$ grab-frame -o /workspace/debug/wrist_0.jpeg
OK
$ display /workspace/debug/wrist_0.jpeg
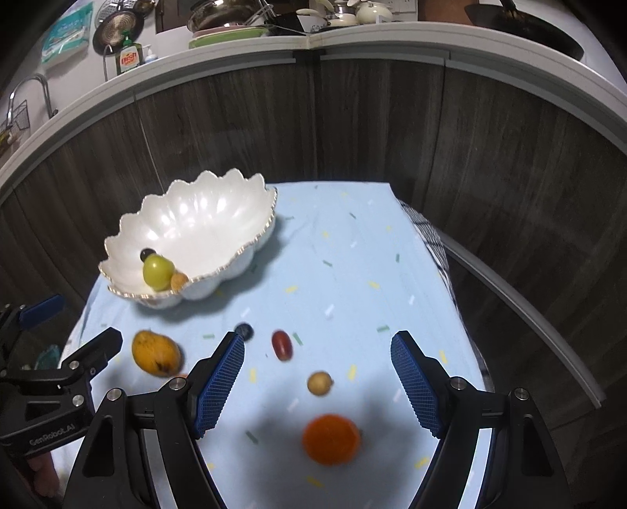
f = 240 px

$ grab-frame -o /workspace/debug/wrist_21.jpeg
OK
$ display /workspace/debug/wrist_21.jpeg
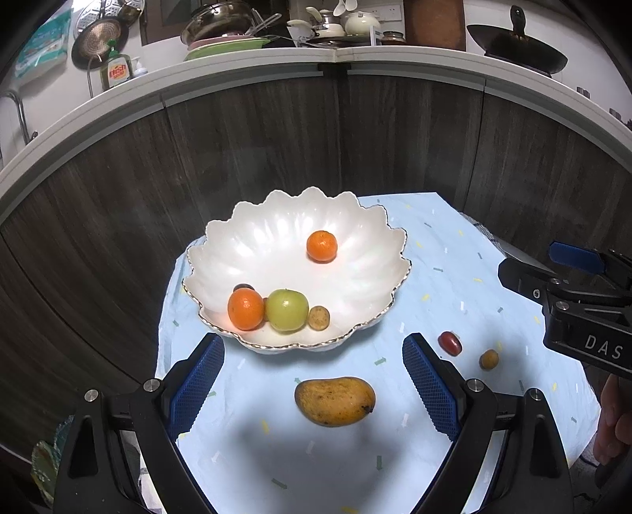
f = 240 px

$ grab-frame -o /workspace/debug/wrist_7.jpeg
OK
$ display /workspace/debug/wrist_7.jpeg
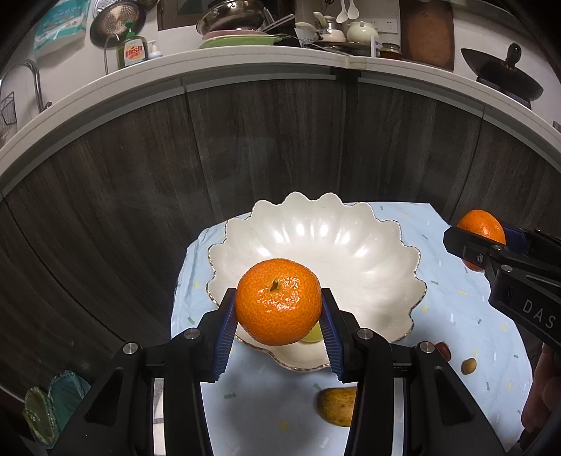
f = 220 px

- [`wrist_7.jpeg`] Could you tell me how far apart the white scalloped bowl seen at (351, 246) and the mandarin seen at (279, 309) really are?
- Around 28.1 cm.
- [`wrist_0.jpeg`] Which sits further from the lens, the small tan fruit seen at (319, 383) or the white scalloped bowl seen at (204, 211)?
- The white scalloped bowl.
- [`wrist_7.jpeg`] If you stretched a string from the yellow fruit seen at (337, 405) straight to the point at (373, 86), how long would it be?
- Around 64.5 cm.
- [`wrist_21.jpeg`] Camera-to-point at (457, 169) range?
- Around 43.4 cm.
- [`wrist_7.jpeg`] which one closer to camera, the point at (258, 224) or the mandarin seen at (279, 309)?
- The mandarin seen at (279, 309).
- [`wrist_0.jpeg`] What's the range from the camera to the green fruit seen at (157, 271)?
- Around 25.8 cm.
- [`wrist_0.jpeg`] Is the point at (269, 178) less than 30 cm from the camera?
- No.
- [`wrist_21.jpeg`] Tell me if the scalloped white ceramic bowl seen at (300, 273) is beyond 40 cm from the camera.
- No.
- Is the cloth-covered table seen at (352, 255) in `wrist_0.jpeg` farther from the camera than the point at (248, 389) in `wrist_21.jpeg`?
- Yes.
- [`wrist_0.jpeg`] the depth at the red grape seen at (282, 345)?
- Around 22.5 cm.
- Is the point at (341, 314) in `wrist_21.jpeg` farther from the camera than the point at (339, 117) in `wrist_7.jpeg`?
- No.
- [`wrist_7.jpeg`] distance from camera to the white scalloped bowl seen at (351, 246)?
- Around 34.5 cm.
